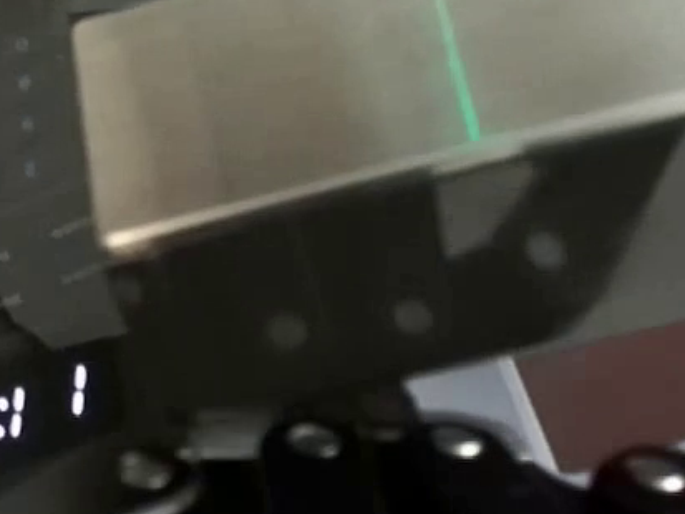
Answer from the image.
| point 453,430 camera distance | 13.5 centimeters |
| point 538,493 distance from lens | 12.6 centimeters |
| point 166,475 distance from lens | 12.0 centimeters |
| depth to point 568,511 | 12.3 centimeters |
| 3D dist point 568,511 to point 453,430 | 1.6 centimeters |
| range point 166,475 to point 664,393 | 12.6 centimeters |
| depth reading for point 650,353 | 22.8 centimeters |
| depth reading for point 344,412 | 14.0 centimeters |
